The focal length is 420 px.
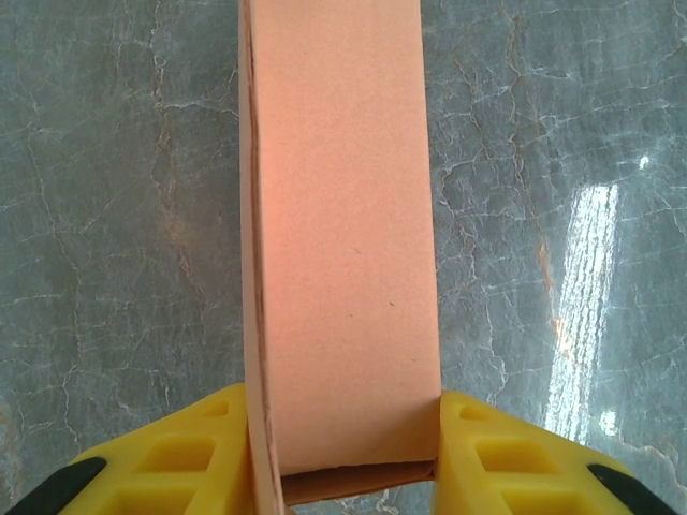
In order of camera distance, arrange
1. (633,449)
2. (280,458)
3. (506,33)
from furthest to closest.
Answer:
(506,33) > (633,449) > (280,458)

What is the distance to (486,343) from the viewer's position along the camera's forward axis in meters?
0.19

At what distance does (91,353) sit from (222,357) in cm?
6.0

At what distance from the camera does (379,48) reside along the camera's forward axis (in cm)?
8.5

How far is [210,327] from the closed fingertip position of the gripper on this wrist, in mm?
112

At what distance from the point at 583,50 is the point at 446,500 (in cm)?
21.8

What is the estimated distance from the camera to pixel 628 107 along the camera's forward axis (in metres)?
0.20

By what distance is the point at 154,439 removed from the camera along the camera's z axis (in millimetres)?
71

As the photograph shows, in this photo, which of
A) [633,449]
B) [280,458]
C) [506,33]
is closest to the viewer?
[280,458]

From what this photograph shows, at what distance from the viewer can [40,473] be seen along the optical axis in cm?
18.3

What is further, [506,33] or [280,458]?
[506,33]

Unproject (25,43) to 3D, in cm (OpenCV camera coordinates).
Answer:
(-15.5, -10.7, 20.8)

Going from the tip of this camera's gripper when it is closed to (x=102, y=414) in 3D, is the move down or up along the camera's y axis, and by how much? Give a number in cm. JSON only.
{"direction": "down", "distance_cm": 3.5}

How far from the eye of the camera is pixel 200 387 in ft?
0.61

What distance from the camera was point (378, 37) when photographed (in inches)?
3.37

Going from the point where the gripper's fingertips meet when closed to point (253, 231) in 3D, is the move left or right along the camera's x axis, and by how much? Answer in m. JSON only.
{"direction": "left", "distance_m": 0.017}

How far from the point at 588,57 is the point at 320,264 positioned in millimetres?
200

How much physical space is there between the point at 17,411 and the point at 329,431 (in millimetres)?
182

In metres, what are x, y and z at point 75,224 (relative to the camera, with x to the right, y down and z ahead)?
(-0.123, -0.016, 0.196)

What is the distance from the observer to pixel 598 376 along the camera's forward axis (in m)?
0.18

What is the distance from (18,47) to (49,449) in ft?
0.63

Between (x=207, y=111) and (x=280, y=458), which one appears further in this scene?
(x=207, y=111)

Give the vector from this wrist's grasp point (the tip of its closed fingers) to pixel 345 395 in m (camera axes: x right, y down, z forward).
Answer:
(0.000, -0.010, -0.016)

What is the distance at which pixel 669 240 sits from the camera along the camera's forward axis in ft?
0.62

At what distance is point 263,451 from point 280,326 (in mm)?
22

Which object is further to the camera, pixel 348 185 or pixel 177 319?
pixel 177 319

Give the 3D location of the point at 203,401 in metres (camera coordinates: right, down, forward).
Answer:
(-0.027, 0.029, 0.084)
